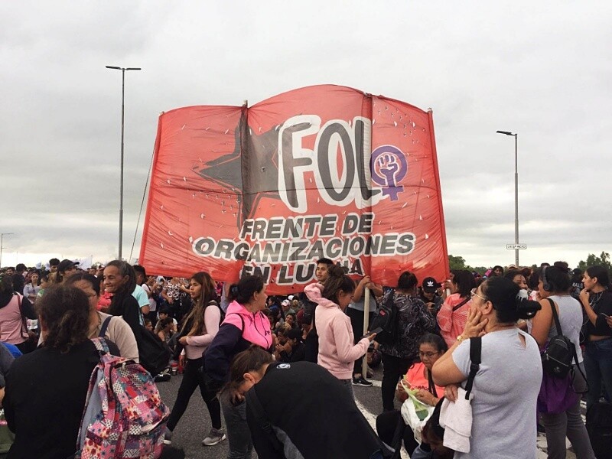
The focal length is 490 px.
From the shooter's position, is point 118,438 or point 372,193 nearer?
point 118,438

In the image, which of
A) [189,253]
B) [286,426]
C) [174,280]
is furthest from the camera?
[174,280]

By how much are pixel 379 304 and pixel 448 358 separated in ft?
9.33

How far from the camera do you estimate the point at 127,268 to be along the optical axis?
3.94m

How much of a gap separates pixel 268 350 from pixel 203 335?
108 cm

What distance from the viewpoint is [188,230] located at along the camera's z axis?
6777 millimetres

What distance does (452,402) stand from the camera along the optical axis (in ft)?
7.83

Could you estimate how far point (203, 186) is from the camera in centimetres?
686

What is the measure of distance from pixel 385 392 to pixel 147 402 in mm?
3208

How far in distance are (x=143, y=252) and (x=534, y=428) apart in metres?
5.53

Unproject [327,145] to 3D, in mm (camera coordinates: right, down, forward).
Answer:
(299, -1151, 6785)

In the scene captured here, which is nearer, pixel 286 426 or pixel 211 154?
pixel 286 426

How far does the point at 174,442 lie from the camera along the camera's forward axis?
493cm

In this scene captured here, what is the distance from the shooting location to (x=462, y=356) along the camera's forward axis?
2314mm

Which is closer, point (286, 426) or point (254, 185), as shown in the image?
point (286, 426)

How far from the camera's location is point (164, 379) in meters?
7.71

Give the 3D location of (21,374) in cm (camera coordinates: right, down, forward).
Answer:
(-138, 70, 239)

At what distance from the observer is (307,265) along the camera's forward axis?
659 cm

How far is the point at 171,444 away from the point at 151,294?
21.5 feet

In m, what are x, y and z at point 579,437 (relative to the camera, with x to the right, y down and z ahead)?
(2.10, 1.59, 3.79)

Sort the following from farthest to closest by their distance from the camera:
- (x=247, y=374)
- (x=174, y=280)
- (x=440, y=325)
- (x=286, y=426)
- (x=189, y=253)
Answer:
(x=174, y=280), (x=189, y=253), (x=440, y=325), (x=247, y=374), (x=286, y=426)

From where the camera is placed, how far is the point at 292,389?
6.87 feet

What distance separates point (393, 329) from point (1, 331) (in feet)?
14.1
